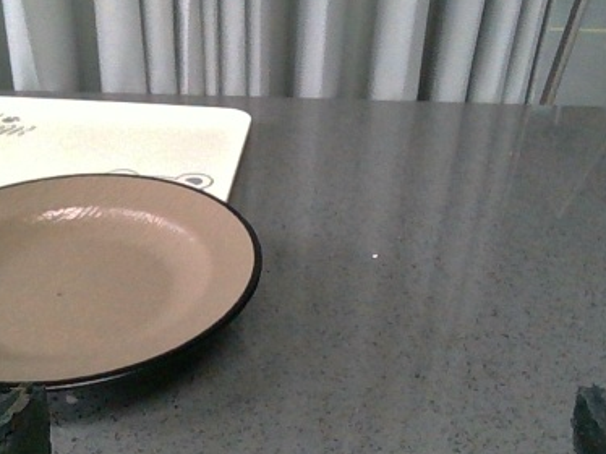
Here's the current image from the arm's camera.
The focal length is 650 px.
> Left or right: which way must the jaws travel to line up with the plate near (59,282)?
left
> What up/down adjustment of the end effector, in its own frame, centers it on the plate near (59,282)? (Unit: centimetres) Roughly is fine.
down by 14 centimeters
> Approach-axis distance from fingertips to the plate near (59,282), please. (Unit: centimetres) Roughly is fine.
26 centimeters
